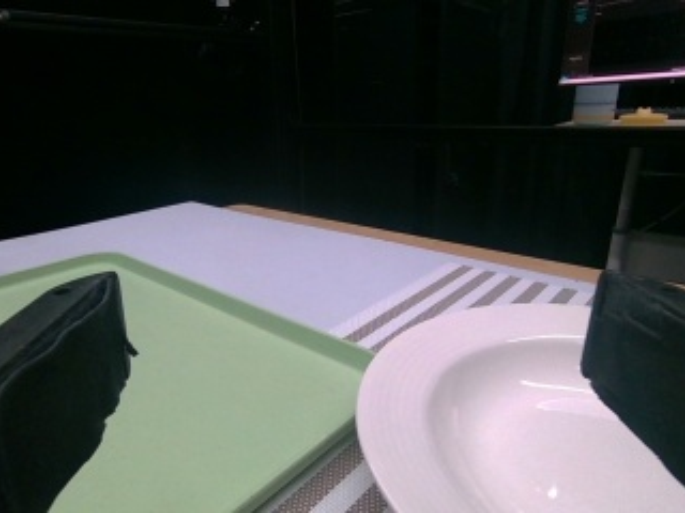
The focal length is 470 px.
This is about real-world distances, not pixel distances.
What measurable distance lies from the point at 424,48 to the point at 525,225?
0.820 m

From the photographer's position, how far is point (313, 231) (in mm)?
586

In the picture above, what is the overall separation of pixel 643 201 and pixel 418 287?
4.948 feet

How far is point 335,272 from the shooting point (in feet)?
1.470

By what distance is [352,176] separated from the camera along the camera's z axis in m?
1.677

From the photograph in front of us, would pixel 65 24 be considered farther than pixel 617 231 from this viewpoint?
No

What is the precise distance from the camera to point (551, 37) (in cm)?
175.7

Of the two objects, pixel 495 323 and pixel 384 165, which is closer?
pixel 495 323

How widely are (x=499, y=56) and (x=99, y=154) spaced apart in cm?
151.0

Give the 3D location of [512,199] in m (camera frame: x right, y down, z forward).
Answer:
(0.661, -0.222, 1.864)

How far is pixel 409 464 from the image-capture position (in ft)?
0.551

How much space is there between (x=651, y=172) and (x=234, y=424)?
5.662 feet

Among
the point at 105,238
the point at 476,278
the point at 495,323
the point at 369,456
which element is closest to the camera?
the point at 369,456

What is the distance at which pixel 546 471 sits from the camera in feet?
0.665

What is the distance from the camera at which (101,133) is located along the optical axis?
0.890 meters

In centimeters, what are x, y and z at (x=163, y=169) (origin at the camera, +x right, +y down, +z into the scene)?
(-39.9, -19.3, 101.1)

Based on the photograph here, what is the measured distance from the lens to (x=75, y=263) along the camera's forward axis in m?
0.458

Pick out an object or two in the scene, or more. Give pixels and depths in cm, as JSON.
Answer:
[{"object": "plate", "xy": [504, 428], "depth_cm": 22.6}]
